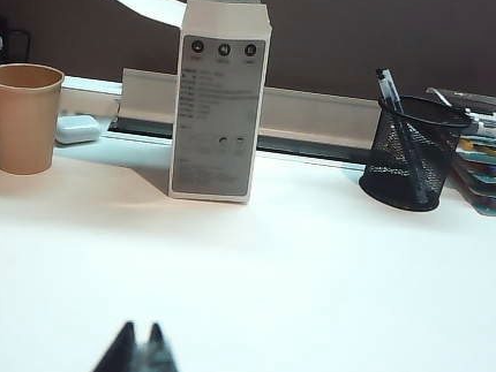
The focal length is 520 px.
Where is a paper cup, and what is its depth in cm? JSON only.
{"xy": [23, 116], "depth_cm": 48.6}
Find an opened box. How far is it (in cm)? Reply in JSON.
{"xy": [216, 97], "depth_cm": 46.6}
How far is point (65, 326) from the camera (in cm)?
33.9
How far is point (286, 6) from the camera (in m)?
0.689
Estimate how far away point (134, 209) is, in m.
0.481
